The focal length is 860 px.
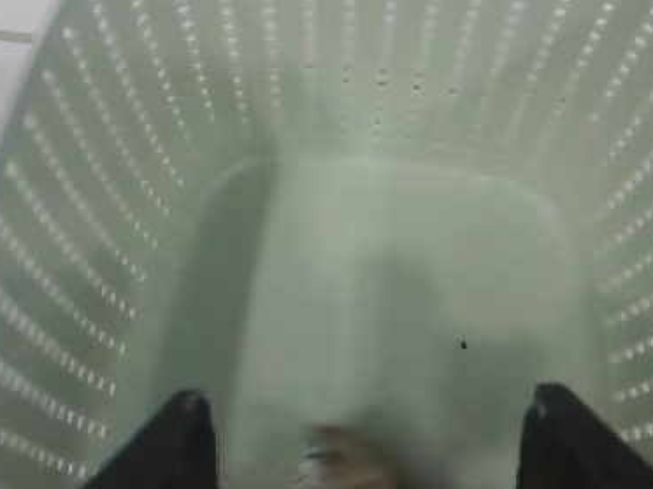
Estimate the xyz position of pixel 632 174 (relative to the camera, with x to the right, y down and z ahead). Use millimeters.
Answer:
(81, -19, 225)

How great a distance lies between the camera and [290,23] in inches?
8.88

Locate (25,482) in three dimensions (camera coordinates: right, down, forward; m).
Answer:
(-0.062, 0.049, 0.182)

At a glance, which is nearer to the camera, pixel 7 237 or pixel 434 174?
pixel 7 237

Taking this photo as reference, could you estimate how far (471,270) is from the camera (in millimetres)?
249

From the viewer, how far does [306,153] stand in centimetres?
26.2

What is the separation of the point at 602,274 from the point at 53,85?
15.2 centimetres

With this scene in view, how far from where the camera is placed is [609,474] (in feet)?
0.298

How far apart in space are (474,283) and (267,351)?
62mm

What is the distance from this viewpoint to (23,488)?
0.181m

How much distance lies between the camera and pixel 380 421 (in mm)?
231

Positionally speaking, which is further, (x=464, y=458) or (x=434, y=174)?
(x=434, y=174)

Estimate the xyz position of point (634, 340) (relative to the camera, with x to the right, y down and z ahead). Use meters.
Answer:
(0.080, 0.025, 0.221)

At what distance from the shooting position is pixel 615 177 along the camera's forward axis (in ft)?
0.762

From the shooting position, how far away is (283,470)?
22.6 cm

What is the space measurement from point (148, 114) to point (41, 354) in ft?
0.222

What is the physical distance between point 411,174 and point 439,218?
1.7 cm

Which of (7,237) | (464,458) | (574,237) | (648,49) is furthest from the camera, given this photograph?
(574,237)

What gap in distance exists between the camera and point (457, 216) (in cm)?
25.6

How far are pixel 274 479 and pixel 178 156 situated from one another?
91mm

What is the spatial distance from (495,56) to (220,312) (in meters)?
0.103

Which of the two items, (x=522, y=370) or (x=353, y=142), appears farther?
(x=353, y=142)

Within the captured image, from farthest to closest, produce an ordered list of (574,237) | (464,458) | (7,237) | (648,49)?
(574,237), (464,458), (648,49), (7,237)
